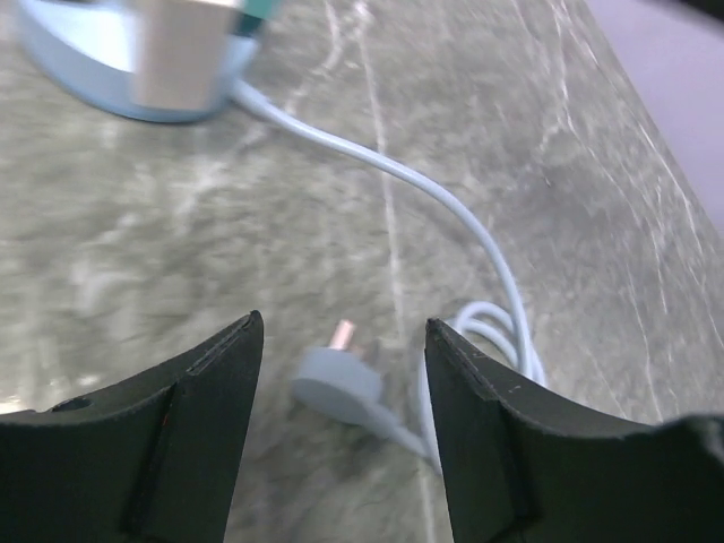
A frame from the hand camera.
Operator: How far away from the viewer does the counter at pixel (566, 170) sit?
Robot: 367 mm
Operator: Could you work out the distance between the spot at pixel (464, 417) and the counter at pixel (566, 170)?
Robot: 328 mm
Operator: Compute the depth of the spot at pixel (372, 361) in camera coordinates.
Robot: 217 mm
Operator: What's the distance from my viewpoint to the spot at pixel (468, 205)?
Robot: 291 mm
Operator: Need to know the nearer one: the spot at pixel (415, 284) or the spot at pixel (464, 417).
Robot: the spot at pixel (464, 417)
